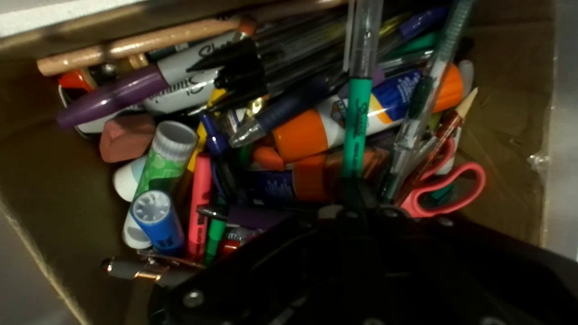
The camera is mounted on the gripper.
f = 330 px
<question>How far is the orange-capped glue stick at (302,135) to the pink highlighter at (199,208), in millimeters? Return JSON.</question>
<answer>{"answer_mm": 65}</answer>
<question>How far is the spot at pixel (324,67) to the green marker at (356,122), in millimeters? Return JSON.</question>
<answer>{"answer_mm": 31}</answer>
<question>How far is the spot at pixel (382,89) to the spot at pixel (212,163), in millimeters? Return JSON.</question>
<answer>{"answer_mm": 95}</answer>
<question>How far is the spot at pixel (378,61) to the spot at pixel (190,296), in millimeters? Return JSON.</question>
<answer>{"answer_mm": 137}</answer>
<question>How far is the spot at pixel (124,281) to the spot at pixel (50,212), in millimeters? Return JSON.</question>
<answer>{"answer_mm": 59}</answer>
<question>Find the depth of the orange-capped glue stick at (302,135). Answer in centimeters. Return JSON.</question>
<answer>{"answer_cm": 17.3}</answer>
